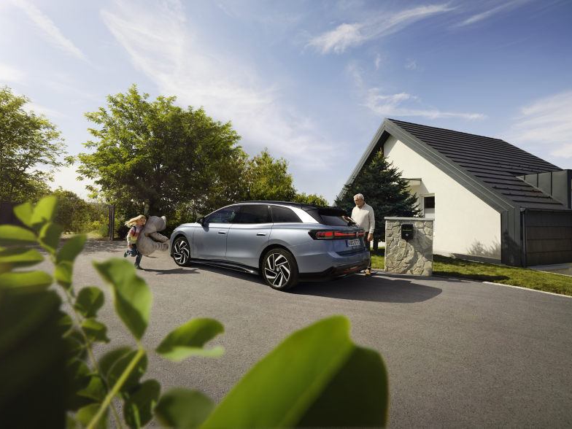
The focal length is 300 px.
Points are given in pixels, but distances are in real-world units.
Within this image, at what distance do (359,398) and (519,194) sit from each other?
44.5 ft

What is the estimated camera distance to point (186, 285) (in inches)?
233

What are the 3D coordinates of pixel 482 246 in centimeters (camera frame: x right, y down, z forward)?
(701, 116, 1084)

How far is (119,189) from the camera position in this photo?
18160 millimetres

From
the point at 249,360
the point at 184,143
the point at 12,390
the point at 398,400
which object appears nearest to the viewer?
the point at 12,390

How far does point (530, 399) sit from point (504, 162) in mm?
14377

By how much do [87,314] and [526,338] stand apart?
4.99 meters

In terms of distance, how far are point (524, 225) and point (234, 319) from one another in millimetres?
10070

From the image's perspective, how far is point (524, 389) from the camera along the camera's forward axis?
107 inches

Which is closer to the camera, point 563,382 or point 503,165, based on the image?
point 563,382

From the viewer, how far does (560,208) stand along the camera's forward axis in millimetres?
10816

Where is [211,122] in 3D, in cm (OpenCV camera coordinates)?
(-556, -692, 2272)

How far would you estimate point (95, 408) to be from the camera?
0.34 m

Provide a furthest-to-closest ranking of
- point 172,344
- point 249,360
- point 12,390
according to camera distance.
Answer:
point 249,360, point 172,344, point 12,390

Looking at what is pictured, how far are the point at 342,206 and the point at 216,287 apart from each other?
7.43m

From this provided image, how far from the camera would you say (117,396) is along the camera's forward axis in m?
0.35

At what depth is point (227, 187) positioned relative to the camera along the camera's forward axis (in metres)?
20.1

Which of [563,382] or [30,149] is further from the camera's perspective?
[30,149]

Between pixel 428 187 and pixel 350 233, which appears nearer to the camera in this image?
pixel 350 233

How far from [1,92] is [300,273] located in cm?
2117

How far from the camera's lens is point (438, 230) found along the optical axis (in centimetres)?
1257

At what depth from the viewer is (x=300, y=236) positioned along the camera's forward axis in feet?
19.1

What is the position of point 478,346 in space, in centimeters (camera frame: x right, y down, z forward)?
(224, 154, 354)
